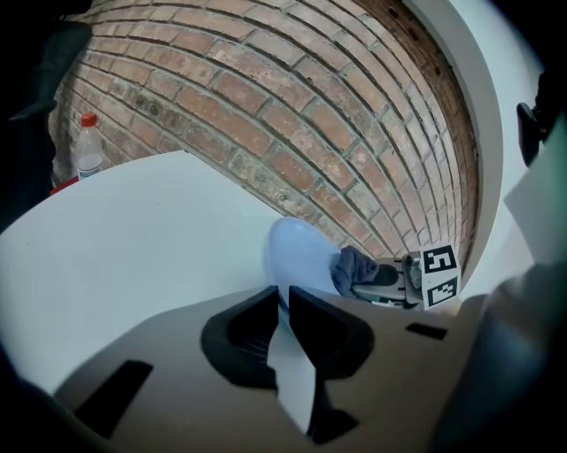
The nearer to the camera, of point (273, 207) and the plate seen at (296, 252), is the plate seen at (296, 252).
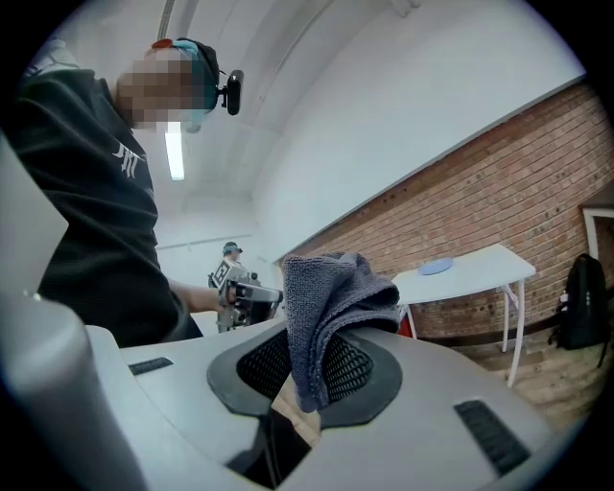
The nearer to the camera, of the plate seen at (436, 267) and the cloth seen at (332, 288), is the cloth.
